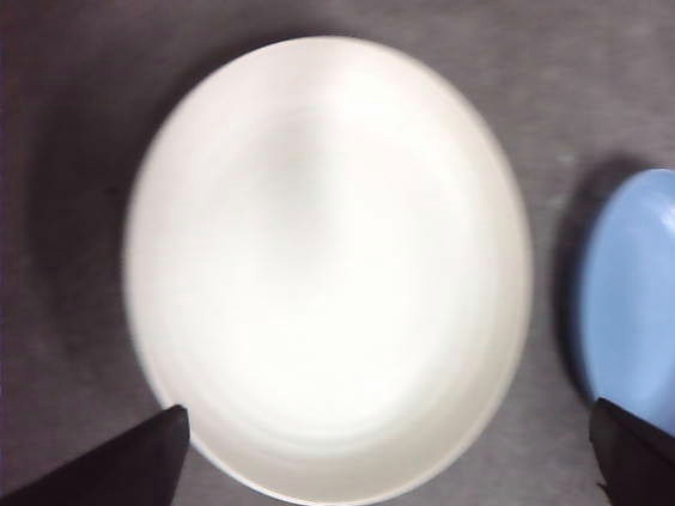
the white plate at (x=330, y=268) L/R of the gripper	left
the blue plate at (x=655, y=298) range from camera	0.414 m
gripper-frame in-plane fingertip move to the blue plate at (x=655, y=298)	right by 0.198 m, then down by 0.082 m
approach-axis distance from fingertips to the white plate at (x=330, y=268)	0.138 m
